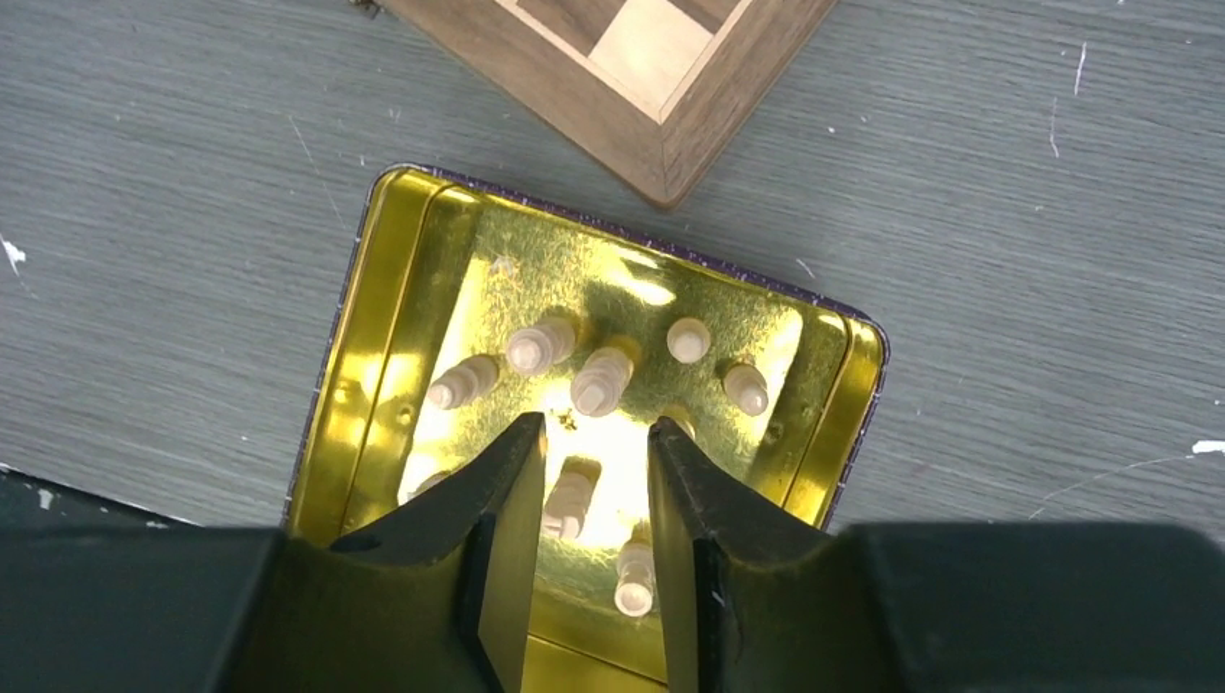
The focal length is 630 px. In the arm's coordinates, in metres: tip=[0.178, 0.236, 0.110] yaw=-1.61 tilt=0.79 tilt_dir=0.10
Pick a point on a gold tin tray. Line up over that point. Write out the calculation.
Gold tin tray: pixel (478, 260)
Going straight down, the gripper lands at: (615, 397)
Offset right in the picture ≈ -0.059 m
Offset up in the picture ≈ 0.045 m
Picture right, in the arm's axes = (cos(yaw), sin(yaw)) = (cos(-1.61), sin(-1.61)) = (-0.039, -0.999)
Picture up, in the arm's axes = (-sin(yaw), cos(yaw)) = (0.999, -0.039)
Move = offset right * picture right + offset up * picture up = -0.059 * (-0.039, -0.999) + 0.045 * (0.999, -0.039) = (0.047, 0.057) m
New position = tip + move = (0.178, 0.236) + (0.047, 0.057) = (0.225, 0.293) m
Distance to move = sqrt(0.047^2 + 0.057^2) = 0.074 m
Lined up before the move (within 0.02 m)? 0.074 >= 0.02, so no
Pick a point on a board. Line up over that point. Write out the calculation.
Board: pixel (645, 75)
Going straight down, the gripper lands at: (615, 397)
Offset right in the picture ≈ 0.007 m
Offset up in the picture ≈ 0.105 m
Picture right, in the arm's axes = (cos(yaw), sin(yaw)) = (cos(-1.61), sin(-1.61)) = (-0.039, -0.999)
Picture up, in the arm's axes = (-sin(yaw), cos(yaw)) = (0.999, -0.039)
Move = offset right * picture right + offset up * picture up = 0.007 * (-0.039, -0.999) + 0.105 * (0.999, -0.039) = (0.105, -0.011) m
New position = tip + move = (0.178, 0.236) + (0.105, -0.011) = (0.283, 0.225) m
Distance to move = sqrt(0.105^2 + (-0.011)^2) = 0.106 m
Lined up before the move (within 0.02 m)? 0.106 >= 0.02, so no
